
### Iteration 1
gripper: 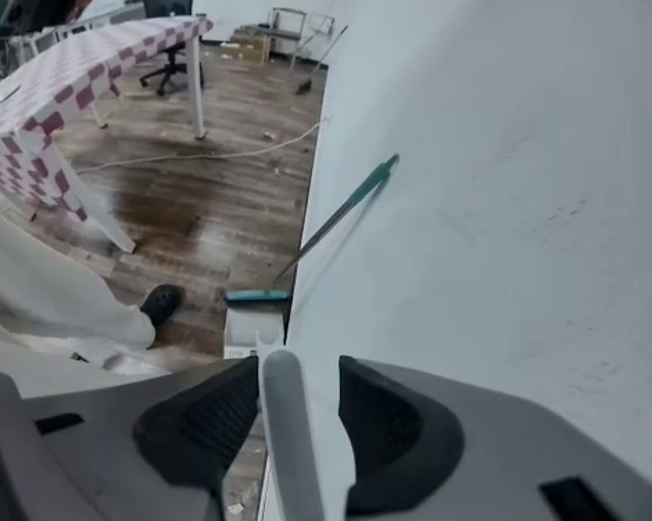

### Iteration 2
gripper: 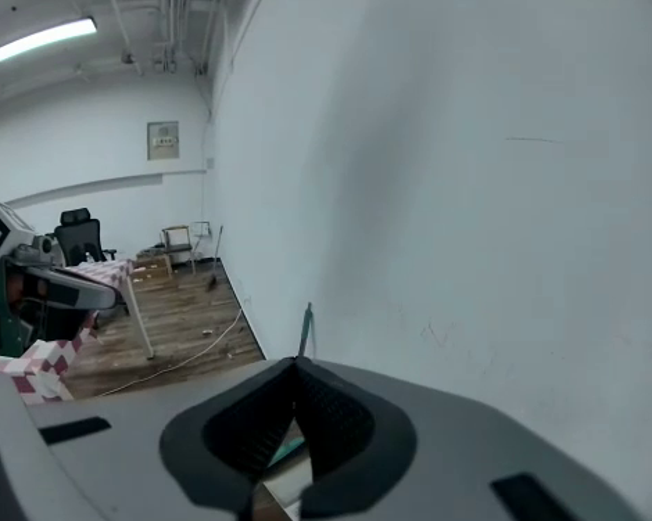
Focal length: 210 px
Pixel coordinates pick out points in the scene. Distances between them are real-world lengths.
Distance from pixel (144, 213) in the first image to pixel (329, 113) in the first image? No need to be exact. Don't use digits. One hundred nineteen centimetres.
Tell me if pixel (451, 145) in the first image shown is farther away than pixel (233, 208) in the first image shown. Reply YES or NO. NO.
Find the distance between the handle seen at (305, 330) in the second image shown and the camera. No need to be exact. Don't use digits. Sixty-three centimetres.
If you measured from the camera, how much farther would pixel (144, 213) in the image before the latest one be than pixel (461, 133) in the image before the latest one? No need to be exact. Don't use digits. Sixty-five centimetres.
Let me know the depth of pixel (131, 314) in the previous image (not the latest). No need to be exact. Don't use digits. Fifty-two centimetres.
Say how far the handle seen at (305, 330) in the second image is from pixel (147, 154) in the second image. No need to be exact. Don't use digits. Three hundred twenty-one centimetres.
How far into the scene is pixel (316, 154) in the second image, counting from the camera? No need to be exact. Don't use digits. Forty-nine centimetres.
